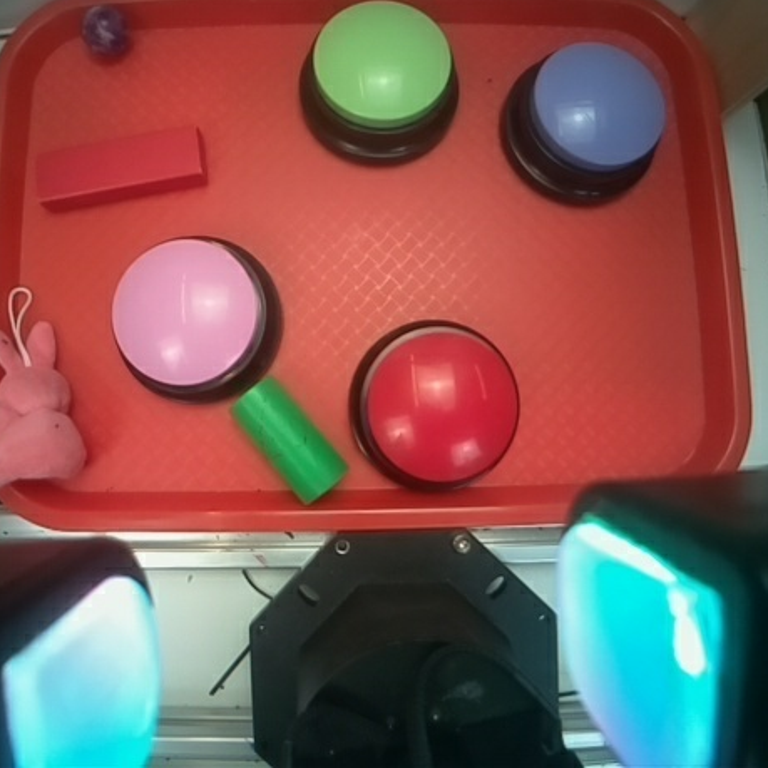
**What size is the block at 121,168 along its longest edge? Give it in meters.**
Around 0.09 meters, longest side.

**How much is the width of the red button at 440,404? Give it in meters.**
Maybe 0.08 meters.

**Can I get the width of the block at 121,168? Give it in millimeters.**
Probably around 31 millimeters.

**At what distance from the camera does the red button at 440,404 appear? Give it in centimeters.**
I'd estimate 25 centimeters.

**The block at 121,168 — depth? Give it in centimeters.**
Close to 28 centimeters.

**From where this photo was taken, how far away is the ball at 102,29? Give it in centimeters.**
Maybe 29 centimeters.

